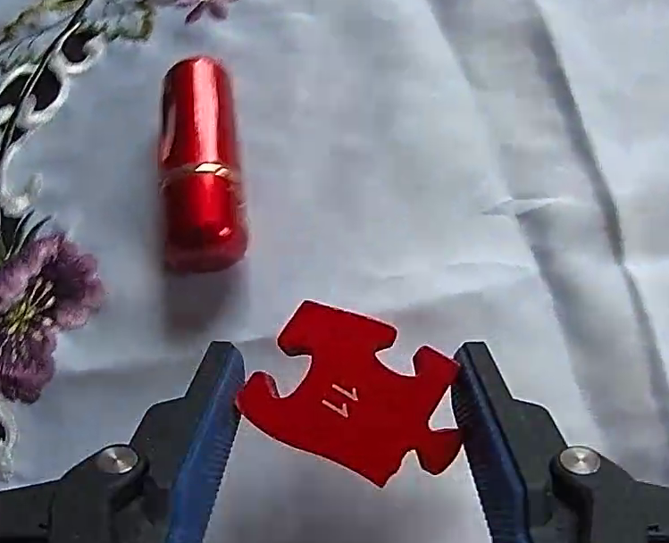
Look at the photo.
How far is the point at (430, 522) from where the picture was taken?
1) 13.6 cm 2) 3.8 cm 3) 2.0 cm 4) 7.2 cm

1) 13.6 cm

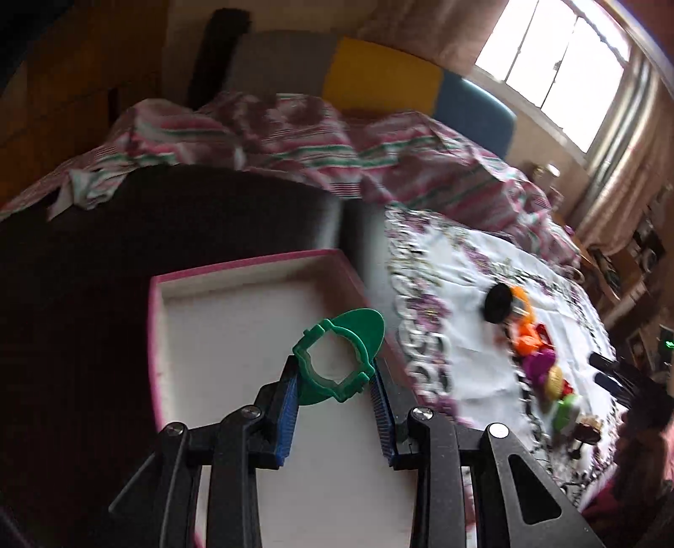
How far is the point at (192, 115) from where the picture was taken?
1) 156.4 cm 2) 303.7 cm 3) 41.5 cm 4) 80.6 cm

3) 41.5 cm

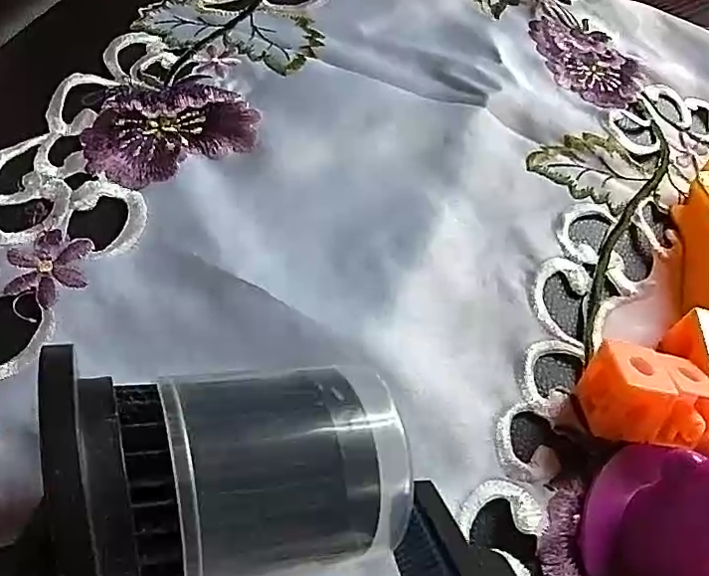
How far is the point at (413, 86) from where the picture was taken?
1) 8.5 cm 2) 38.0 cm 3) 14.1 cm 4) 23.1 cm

4) 23.1 cm

